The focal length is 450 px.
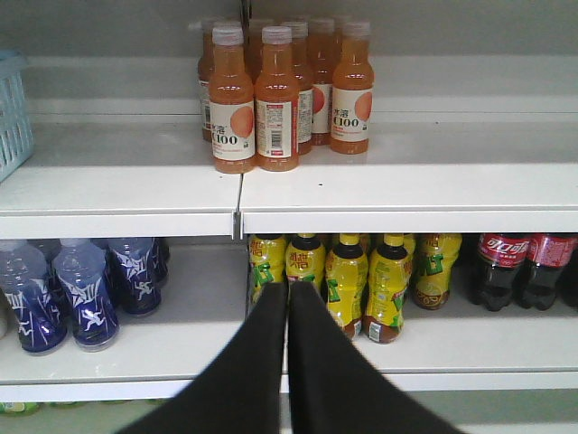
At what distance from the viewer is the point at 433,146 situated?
76.1cm

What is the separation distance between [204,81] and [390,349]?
1.749 feet

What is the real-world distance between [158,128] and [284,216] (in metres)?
0.375

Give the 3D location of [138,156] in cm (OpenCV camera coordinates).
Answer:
(-23.5, -7.4, 70.7)

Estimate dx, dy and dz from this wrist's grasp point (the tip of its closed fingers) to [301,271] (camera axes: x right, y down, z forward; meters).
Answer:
(0.021, 0.079, 0.600)

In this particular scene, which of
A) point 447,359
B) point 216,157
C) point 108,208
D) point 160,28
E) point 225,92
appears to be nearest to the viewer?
point 108,208

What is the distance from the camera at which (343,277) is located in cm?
69.8

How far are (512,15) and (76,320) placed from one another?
89.5cm

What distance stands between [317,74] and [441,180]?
25.0 centimetres

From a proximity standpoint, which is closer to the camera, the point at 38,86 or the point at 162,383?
the point at 162,383

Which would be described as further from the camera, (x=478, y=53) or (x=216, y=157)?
(x=478, y=53)

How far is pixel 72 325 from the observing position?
2.527 ft

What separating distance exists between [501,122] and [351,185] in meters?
0.424

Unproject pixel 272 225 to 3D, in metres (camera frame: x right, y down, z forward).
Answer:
(-0.020, 0.028, 0.571)

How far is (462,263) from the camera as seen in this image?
897 mm

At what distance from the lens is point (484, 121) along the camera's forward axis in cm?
87.2

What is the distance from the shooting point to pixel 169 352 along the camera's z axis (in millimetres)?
745

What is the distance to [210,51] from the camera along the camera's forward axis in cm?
69.8

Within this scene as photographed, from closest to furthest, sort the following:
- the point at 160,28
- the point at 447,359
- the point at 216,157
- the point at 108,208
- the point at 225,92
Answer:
the point at 108,208
the point at 225,92
the point at 216,157
the point at 447,359
the point at 160,28

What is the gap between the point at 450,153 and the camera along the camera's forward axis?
734 mm

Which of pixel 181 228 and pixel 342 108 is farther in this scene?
pixel 342 108

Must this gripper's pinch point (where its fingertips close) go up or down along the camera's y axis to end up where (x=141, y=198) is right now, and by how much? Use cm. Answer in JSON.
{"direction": "up", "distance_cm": 3.7}

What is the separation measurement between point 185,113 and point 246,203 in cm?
35.0

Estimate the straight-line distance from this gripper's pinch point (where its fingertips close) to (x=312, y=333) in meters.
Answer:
0.032

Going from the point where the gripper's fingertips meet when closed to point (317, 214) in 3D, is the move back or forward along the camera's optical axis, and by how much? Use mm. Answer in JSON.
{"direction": "forward", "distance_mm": 445}

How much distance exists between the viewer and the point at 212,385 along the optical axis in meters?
0.070

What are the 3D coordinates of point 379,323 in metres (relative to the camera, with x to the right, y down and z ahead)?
(0.150, 0.196, 0.737)
